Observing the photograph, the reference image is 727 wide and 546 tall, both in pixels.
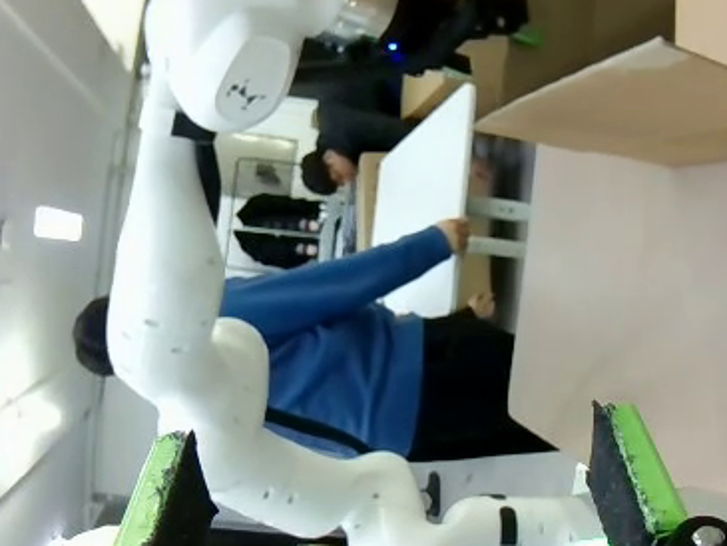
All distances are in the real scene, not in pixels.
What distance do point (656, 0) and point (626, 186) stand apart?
0.24 meters

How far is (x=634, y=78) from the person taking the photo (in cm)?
44.0

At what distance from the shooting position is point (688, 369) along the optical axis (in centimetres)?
66.3

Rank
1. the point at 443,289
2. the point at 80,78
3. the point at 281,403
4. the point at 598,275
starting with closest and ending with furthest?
the point at 598,275 < the point at 281,403 < the point at 443,289 < the point at 80,78

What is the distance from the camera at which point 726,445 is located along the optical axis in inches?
22.94

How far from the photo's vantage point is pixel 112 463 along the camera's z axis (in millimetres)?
5128

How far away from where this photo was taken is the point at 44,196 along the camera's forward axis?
379.2 cm

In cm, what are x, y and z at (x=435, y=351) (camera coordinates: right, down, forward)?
(16.0, 17.6, 161.3)

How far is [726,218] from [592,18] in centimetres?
24.8

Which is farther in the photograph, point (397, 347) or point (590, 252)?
point (397, 347)

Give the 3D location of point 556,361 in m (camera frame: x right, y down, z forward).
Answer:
(0.265, 0.122, 0.968)

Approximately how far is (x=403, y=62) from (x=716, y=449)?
0.45 m

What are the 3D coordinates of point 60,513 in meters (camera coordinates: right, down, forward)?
(-2.008, 1.592, 4.357)

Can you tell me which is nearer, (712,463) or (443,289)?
(712,463)

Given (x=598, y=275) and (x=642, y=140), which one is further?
(x=598, y=275)

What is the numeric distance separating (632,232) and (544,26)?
0.27m

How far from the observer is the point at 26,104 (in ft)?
10.93

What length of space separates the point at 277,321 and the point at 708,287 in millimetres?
980

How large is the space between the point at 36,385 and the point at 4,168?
1320mm

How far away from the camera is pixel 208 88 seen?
52.5cm

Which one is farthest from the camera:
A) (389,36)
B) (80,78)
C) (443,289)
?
(80,78)

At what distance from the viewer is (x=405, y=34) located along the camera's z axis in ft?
1.93

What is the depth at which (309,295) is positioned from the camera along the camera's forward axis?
4.922 feet
